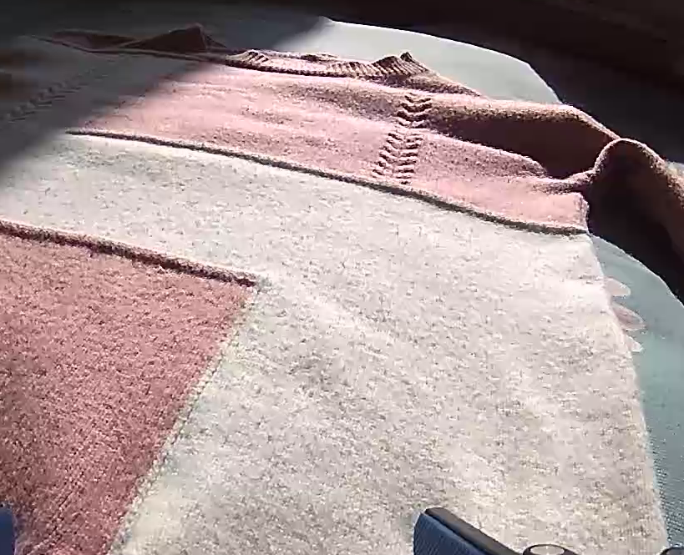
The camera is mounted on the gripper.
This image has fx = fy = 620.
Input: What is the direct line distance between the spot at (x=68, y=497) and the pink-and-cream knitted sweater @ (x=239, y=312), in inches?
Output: They're about 3.6 inches apart.
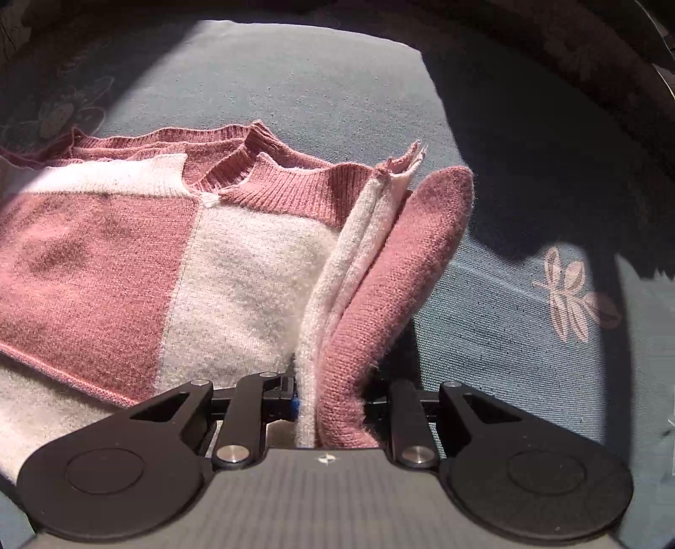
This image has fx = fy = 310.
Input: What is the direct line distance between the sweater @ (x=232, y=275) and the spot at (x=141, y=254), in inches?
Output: They're about 2.1 inches apart.
